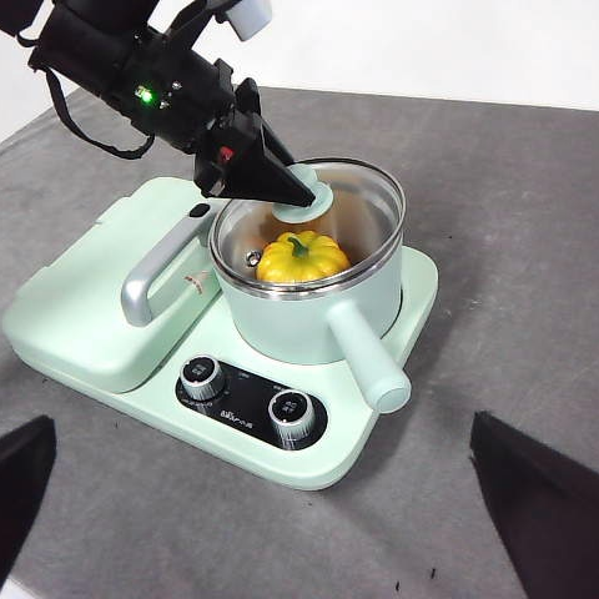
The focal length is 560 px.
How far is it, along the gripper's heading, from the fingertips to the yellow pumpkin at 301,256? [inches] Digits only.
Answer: 13.9
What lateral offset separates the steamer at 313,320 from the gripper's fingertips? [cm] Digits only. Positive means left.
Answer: -3.9
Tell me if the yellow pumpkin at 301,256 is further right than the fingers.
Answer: Yep.
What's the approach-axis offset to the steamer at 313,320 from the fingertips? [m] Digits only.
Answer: 0.283
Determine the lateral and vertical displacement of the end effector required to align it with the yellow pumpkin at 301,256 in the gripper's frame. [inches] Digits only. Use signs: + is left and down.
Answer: (-1.3, 2.7)
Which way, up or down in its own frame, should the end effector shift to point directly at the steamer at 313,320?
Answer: down
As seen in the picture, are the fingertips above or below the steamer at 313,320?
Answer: Below.
